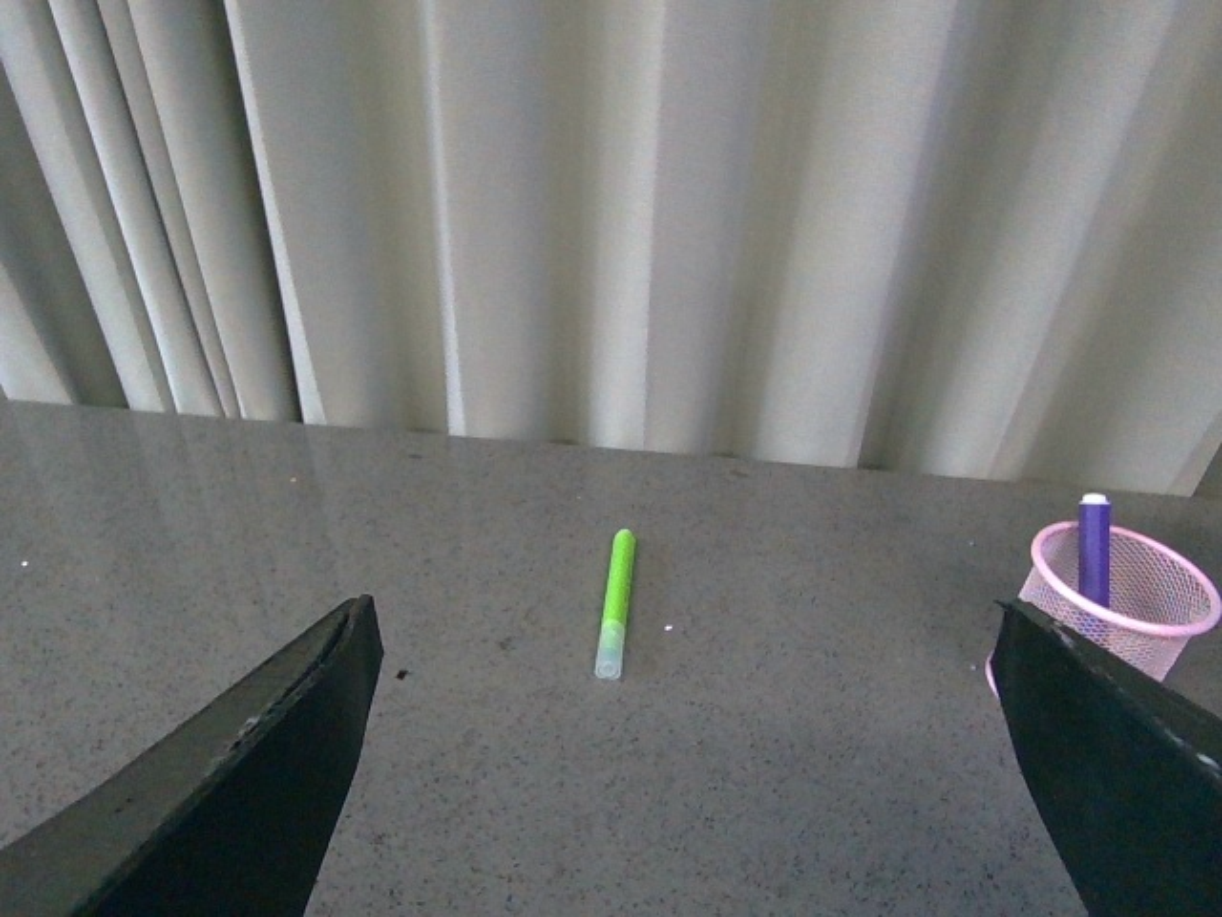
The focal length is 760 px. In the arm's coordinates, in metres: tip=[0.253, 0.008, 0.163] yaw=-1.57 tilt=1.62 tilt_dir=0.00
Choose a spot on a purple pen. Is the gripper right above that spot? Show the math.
Purple pen: pixel (1093, 511)
Spot straight below the gripper: below the image
Gap right in the image ≈ 0.270 m
Gap up in the image ≈ 0.288 m
Image right, in the arm's axes = (cos(yaw), sin(yaw)) = (cos(-1.57), sin(-1.57)) = (0.001, -1.000)
Image up, in the arm's axes = (-sin(yaw), cos(yaw)) = (1.000, 0.001)
Move = gap right × image right + gap up × image up = 0.270 × (0.001, -1.000) + 0.288 × (1.000, 0.001) = (0.288, -0.270) m
Goal = tip + move = (0.253, 0.008) + (0.288, -0.270) = (0.541, -0.262) m
Distance to move = √(0.288² + (-0.270)²) = 0.395 m
Lined up (within 0.02 m)? 0.395 ≥ 0.02, so no
